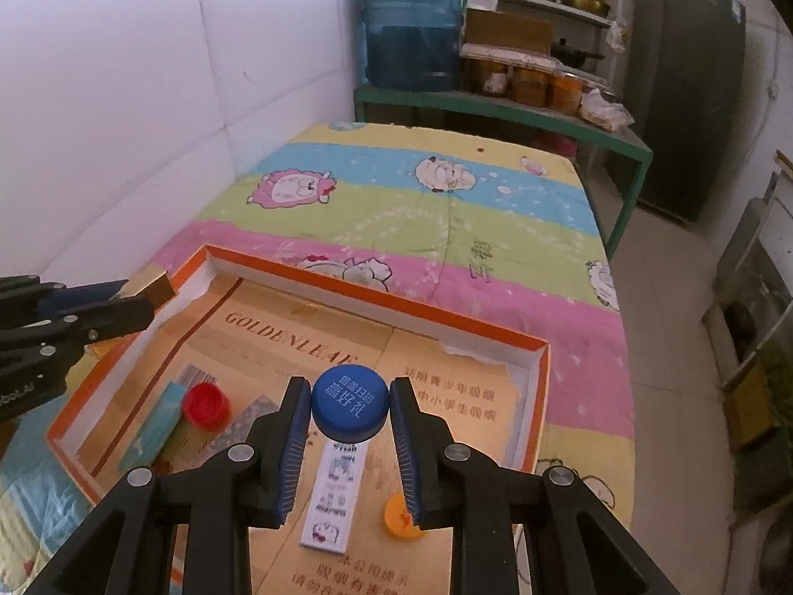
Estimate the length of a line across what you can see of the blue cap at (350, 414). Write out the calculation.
Actual span ≈ 3.0 cm
Edges: (350, 364), (350, 443)
Span in the image = 443 - 364 = 79 px
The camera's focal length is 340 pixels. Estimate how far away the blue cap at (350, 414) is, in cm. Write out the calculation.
Depth = focal length × actual span / span in the image = 340 × 3.0 / 79 = 12.9 cm
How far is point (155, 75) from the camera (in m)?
0.282
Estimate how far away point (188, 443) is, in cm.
19.9
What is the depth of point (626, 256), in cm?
107.7
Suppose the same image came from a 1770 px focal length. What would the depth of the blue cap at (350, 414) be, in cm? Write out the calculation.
Depth = focal length × actual span / span in the image = 1770 × 3.0 / 79 = 67.2 cm
